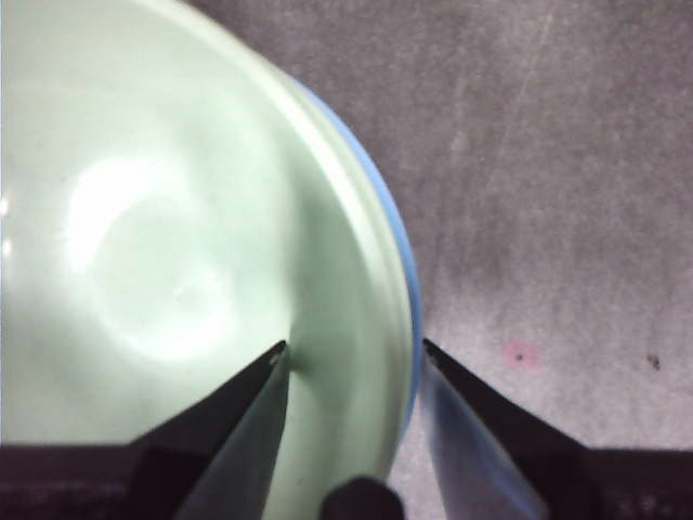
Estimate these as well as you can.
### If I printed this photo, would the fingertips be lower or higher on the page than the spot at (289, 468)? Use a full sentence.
The fingertips are higher in the photo.

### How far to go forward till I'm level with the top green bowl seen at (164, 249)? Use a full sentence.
The remaining forward travel before the fingers are even with the top green bowl seen at (164, 249) is 3cm.

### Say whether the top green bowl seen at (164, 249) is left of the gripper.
Yes

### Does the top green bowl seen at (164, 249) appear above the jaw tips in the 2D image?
Yes.

